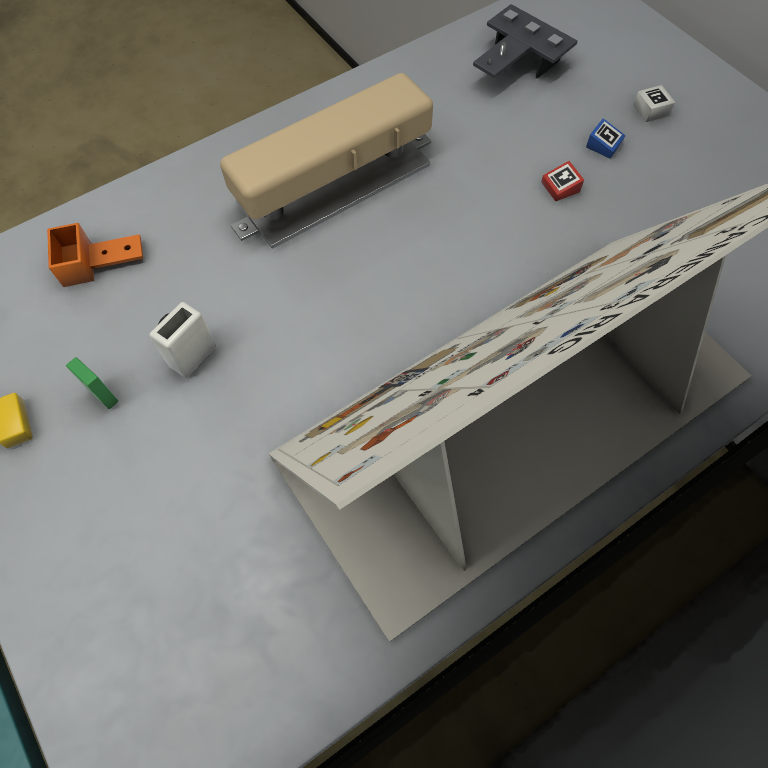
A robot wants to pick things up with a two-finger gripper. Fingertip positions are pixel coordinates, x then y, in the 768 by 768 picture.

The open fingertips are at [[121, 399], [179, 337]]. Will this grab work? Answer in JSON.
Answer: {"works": false, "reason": "finger_hits_object"}

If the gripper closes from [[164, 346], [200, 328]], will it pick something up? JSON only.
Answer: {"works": false, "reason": "too_narrow"}

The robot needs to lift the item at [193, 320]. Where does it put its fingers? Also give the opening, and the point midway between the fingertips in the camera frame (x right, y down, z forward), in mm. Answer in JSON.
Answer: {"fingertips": [[165, 370], [205, 315]], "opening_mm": 66, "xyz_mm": [-186, -39, 621]}

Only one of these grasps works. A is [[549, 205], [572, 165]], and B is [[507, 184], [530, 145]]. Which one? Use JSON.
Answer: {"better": "A", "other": "misses"}

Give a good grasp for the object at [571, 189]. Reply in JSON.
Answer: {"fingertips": [[536, 195], [584, 173]]}

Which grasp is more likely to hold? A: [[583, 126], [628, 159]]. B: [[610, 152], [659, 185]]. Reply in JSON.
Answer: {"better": "A", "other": "finger_hits_object"}

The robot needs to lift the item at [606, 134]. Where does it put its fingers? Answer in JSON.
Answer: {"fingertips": [[584, 132], [626, 152]]}

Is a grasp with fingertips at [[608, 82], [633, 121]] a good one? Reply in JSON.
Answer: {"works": false, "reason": "misses"}

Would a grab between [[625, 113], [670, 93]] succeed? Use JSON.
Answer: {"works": true}

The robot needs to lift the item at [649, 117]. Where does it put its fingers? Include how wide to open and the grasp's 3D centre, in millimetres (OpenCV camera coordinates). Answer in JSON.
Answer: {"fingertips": [[637, 86], [660, 132]], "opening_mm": 79, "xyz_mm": [317, -329, 791]}

